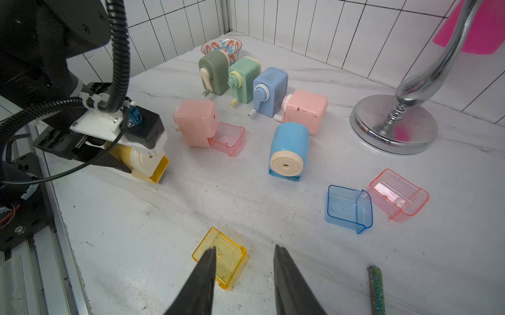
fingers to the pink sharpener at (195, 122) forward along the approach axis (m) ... 0.246
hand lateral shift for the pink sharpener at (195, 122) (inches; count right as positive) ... -3.6
